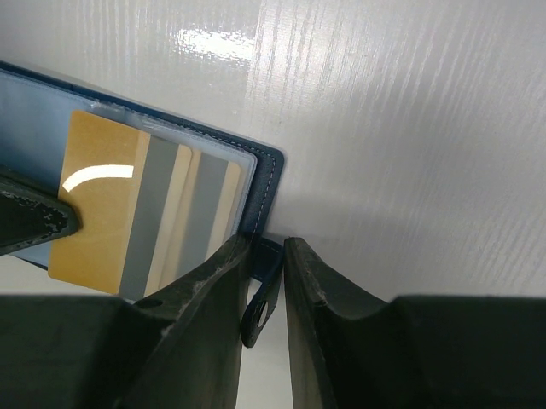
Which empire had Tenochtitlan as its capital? The Aztec Empire
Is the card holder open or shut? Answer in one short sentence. The card holder is open.
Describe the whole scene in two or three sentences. A dark blue card holder with stitched edges lies on a glossy, pale surface, with gold, grey and cream card-like layers showing inside it. Dark gripper jaws come in from the bottom of the view and meet at the holder's edge. Another dark, textured object reaches in from the left over the cards.
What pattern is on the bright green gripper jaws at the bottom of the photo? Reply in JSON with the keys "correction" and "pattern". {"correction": "The gripper jaws are black or dark grey, not bright green.", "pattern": null}
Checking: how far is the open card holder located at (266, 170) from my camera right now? about 15 cm
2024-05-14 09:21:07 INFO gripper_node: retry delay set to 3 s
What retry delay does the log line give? 3 s
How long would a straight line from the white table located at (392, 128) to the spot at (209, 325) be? about 11 cm
